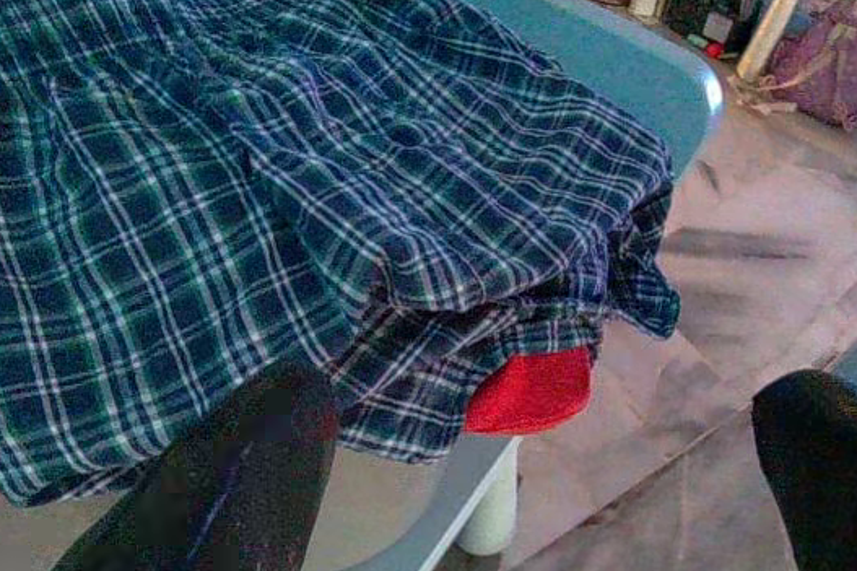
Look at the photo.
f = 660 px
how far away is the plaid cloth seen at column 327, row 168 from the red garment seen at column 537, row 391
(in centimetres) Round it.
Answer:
approx. 11 cm
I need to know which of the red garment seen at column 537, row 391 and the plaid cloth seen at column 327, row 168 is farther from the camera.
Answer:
the red garment
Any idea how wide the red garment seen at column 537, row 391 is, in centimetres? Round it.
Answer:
approx. 3 cm
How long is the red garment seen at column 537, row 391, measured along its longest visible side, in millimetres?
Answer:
approx. 47 mm
